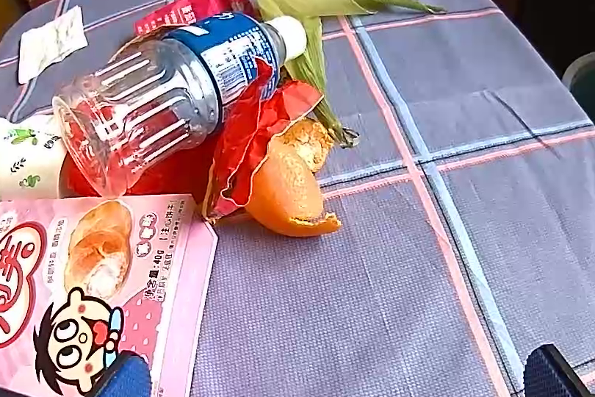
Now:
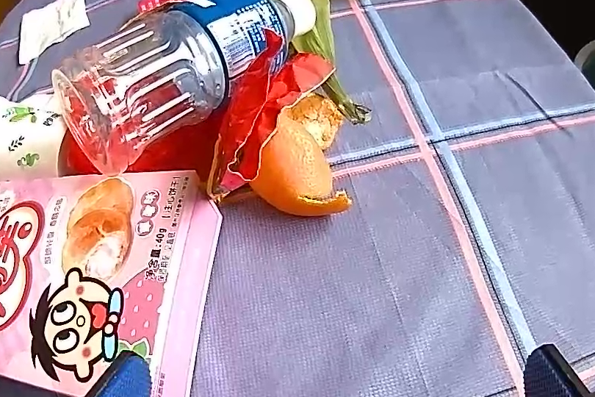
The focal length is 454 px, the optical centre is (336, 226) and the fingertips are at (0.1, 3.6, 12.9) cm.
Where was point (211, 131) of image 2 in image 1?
[206, 156]
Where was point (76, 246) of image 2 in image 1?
[78, 266]
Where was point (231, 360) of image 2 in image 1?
[227, 375]
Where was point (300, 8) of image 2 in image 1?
[291, 33]
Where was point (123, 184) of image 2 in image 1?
[122, 206]
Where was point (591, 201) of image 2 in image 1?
[576, 217]
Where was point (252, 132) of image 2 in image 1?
[244, 159]
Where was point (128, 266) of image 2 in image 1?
[128, 286]
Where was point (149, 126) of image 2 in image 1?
[146, 152]
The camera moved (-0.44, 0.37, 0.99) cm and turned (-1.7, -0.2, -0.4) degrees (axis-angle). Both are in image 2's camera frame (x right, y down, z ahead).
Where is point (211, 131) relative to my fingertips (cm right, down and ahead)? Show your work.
Match in image 1: (206, 156)
Lens distortion: too large to triangulate
Depth ≈ 22.9 cm
Right of the camera ≈ -6.6 cm
Down from the camera ≈ -5.0 cm
Offset = (right, down, depth) - fingertips = (-6.6, -5.0, 22.9) - (0.1, 3.6, 12.9) = (-6.7, -8.6, 10.0) cm
If I closed now, would that point be between the fingertips? no
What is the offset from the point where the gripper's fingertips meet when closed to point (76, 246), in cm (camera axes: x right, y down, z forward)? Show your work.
Match in image 1: (78, 266)
Lens distortion: too large to triangulate
Depth ≈ 19.7 cm
Right of the camera ≈ -12.8 cm
Down from the camera ≈ 1.0 cm
Offset = (right, down, depth) - fingertips = (-12.8, 1.0, 19.7) - (0.1, 3.6, 12.9) = (-12.9, -2.6, 6.8) cm
If I closed now, would that point be between the fingertips? no
